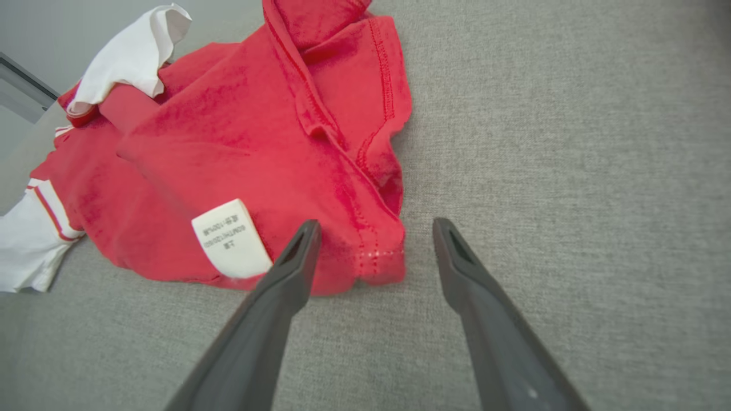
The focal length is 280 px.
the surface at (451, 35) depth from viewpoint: 19 cm
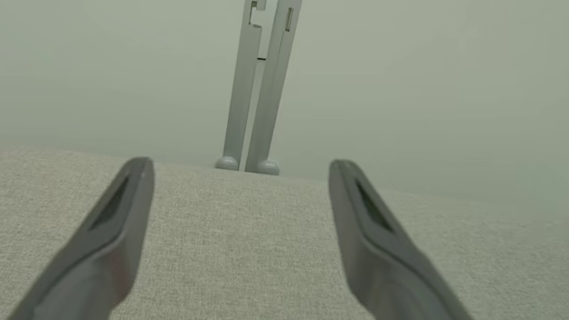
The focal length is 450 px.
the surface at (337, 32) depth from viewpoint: 70 cm
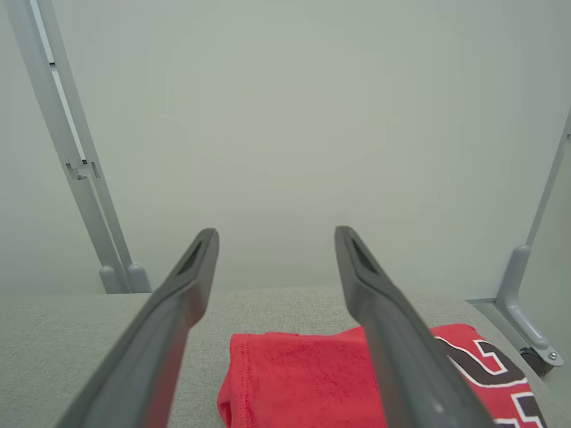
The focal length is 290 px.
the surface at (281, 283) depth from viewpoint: 75 cm
